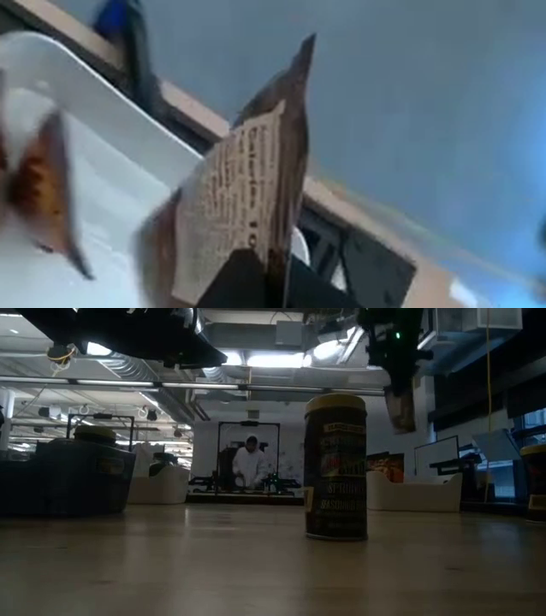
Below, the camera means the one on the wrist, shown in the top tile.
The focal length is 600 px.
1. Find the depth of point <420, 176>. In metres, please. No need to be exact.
1.51 metres
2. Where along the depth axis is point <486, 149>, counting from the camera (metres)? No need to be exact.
1.62 metres
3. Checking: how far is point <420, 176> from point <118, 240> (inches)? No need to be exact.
49 inches
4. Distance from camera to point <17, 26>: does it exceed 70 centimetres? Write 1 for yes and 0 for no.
0
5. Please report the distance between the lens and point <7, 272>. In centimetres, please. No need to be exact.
32 centimetres
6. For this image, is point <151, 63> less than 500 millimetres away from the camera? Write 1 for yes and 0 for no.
1
